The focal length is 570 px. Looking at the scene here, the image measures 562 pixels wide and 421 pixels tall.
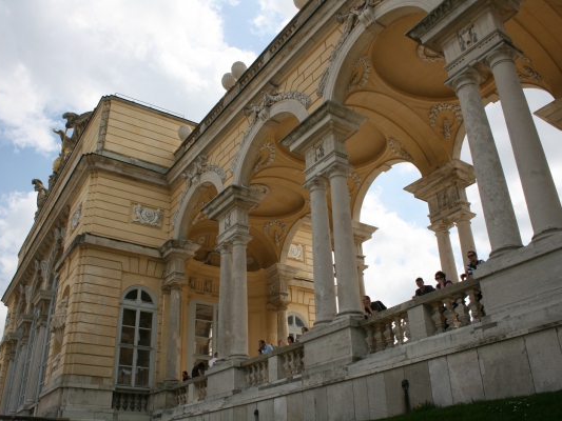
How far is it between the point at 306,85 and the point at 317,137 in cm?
186

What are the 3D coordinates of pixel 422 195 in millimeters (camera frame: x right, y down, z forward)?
(4281, -464, 17219)

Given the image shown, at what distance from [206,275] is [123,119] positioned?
22.3 ft

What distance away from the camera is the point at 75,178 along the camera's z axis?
2031 centimetres

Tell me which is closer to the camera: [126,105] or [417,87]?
[417,87]

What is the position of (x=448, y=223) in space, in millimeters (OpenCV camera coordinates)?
(4839, 380, 16417)

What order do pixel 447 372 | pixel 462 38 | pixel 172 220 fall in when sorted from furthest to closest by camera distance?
pixel 172 220 → pixel 462 38 → pixel 447 372

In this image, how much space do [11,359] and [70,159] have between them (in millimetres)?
11649

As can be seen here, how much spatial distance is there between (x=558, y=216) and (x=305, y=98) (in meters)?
7.33

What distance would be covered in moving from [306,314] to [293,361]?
463 inches

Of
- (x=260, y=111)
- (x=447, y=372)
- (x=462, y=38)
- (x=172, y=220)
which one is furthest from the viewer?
(x=172, y=220)

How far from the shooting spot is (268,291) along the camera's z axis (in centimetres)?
2321

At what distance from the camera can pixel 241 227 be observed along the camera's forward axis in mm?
15632

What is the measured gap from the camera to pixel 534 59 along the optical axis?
1398 centimetres

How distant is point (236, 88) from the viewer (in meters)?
17.4

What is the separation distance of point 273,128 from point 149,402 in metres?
9.10

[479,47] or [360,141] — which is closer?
[479,47]

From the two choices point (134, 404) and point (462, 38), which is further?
point (134, 404)

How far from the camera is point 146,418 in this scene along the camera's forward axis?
16744 mm

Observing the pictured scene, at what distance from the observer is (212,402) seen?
13886 millimetres

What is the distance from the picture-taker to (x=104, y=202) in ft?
62.2

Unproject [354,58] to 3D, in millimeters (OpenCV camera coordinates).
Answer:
(1687, -3486, 12970)

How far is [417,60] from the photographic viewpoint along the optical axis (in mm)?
14541
